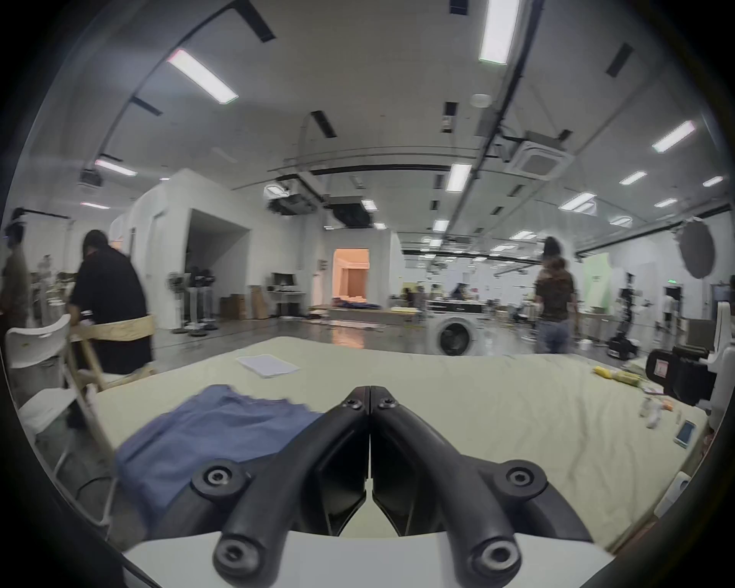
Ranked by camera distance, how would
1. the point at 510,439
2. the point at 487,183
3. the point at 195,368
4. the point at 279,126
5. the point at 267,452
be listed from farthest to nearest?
the point at 487,183, the point at 279,126, the point at 195,368, the point at 510,439, the point at 267,452

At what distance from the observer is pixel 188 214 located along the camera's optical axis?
3.06 m

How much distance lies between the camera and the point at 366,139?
5.23 m

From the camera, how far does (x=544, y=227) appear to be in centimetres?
548.1

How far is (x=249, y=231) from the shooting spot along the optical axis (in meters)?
4.87

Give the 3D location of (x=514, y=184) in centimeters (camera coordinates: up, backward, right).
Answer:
(412.5, -627.4, 548.9)

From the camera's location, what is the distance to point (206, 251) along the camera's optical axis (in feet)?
16.59

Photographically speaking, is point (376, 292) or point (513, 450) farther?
point (376, 292)

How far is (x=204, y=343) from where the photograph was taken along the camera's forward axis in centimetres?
253.0

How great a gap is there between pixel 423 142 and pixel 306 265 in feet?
16.96

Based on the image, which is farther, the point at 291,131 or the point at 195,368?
the point at 291,131

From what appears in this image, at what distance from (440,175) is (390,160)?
77.65 inches

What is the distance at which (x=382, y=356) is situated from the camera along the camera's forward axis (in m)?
1.07

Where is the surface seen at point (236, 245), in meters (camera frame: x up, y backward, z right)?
(1.291, -4.936, -3.443)

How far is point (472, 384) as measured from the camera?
71.1 centimetres

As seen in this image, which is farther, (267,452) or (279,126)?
(279,126)

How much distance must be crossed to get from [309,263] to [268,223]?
1834 mm

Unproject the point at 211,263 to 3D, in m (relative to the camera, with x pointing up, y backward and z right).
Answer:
(0.868, -5.039, -4.412)

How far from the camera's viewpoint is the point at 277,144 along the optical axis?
17.283 ft

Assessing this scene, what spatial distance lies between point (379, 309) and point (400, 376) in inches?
49.65

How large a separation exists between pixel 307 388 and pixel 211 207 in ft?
15.80

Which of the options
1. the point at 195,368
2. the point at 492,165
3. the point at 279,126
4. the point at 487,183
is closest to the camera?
the point at 195,368

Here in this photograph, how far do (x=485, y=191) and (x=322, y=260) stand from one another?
6.87m
